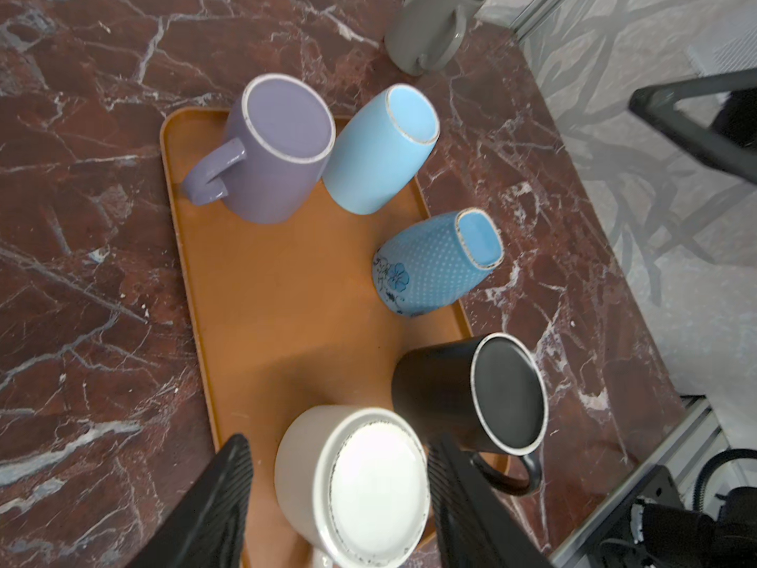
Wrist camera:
If something struck the purple mug near (x=262, y=170) on its right as seen in the photo, would the purple mug near (x=262, y=170) move toward the middle or the edge of the frame?
(A) the edge
(B) the middle
-> A
Someone facing the camera is told to glance toward the purple mug near (x=262, y=170). With 12 o'clock straight ahead, should they glance nearer 9 o'clock or 3 o'clock?
(A) 9 o'clock
(B) 3 o'clock
-> B
Treating the image as a 2D array with row 0 at the bottom, is the white mug near (x=350, y=460) in a lower-numbered row than the purple mug near (x=262, y=170)?
(A) yes
(B) no
-> A
